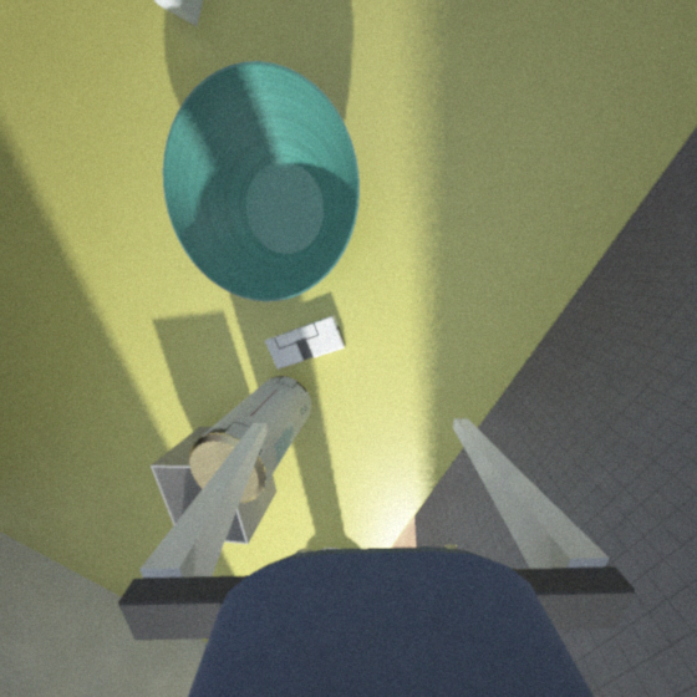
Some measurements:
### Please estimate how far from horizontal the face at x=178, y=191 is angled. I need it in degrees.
61

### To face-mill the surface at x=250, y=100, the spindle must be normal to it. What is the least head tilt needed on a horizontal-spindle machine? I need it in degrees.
35

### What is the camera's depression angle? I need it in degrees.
70

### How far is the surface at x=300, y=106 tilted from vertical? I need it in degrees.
35

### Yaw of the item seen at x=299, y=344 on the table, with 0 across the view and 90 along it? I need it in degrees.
21

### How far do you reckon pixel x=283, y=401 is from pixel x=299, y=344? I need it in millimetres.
62

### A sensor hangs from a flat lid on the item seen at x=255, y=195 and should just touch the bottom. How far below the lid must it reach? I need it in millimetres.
53

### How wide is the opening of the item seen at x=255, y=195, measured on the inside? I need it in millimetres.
159

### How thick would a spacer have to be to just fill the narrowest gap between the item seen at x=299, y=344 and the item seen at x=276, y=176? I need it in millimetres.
48

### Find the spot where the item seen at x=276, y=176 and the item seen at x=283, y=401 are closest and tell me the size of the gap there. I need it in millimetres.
93

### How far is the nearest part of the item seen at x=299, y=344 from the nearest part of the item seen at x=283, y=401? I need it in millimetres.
11

